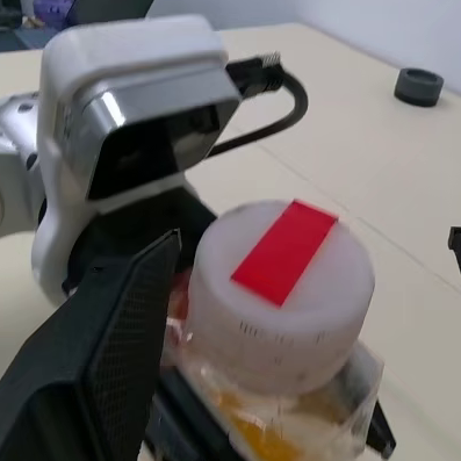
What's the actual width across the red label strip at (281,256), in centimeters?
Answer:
about 1.3 cm
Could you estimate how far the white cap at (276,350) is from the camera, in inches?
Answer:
about 3.8 in
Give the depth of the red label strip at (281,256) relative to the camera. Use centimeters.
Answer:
about 10.6 cm
